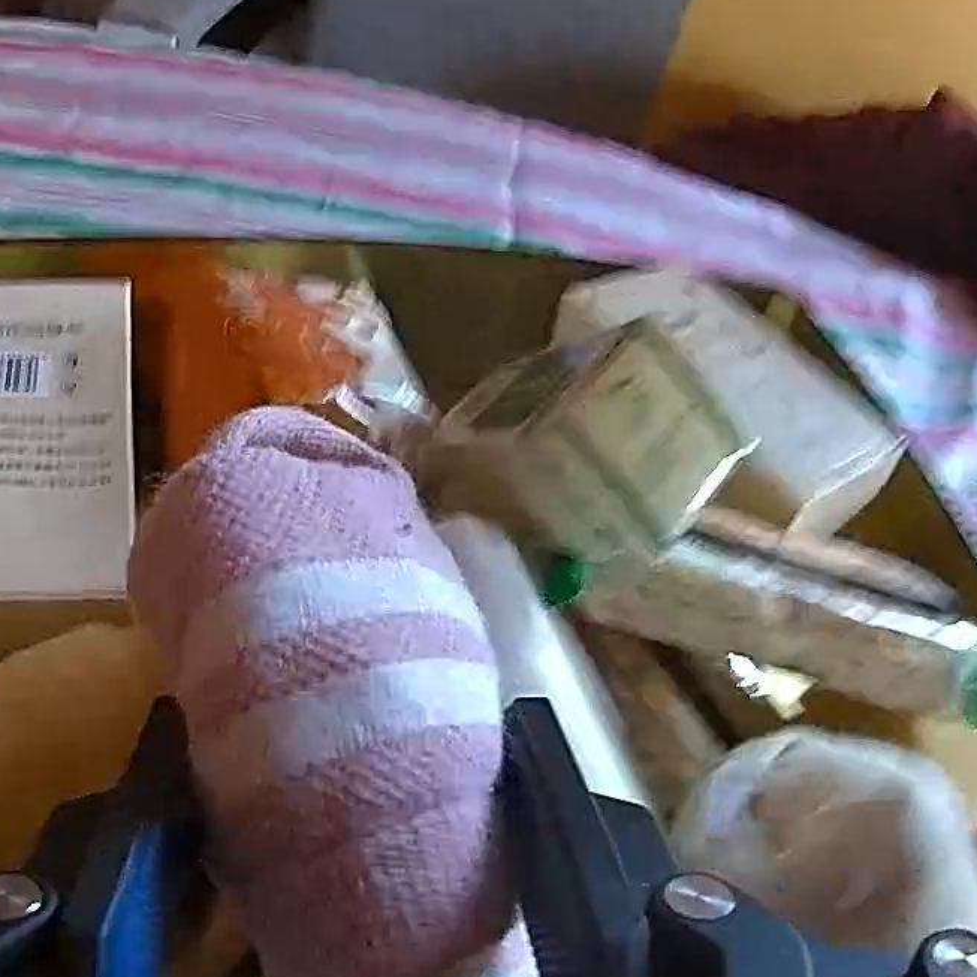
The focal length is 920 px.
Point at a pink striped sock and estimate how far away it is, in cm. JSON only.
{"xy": [334, 675], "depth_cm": 10.1}
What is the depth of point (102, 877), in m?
0.080
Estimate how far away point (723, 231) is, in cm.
40.7
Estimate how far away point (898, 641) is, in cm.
16.0
